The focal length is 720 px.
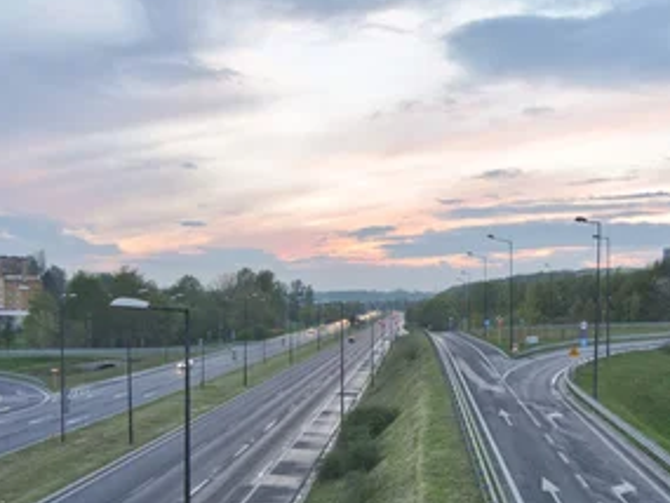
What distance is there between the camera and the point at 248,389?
71.9m

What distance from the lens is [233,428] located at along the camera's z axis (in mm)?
51503

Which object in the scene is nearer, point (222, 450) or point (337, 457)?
point (337, 457)

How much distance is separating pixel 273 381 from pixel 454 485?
53.1m

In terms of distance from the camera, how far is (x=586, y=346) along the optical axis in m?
67.7

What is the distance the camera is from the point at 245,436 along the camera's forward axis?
49045mm

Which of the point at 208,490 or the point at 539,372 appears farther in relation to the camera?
the point at 539,372

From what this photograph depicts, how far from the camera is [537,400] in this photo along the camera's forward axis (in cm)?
4385

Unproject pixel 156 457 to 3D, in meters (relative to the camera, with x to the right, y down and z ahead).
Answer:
(-10.25, 12.13, 42.75)

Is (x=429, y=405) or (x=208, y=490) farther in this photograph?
(x=429, y=405)

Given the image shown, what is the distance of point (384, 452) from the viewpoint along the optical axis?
36899 millimetres

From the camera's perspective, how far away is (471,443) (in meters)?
32.6

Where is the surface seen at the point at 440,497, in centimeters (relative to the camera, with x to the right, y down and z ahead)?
(373, 871, 2448)

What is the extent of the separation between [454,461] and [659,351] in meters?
43.2

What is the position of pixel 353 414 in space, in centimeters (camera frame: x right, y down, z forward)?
(127, 1062, 4588)

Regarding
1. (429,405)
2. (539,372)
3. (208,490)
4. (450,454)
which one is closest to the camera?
(450,454)

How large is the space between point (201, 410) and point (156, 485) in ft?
76.0

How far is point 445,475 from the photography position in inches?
1071

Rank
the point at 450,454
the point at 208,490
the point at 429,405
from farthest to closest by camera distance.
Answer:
1. the point at 429,405
2. the point at 208,490
3. the point at 450,454

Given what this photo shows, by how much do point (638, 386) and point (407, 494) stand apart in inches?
1254

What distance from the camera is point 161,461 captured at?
41.5 metres

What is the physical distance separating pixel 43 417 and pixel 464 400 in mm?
34467

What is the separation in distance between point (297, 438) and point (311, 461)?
21.8ft
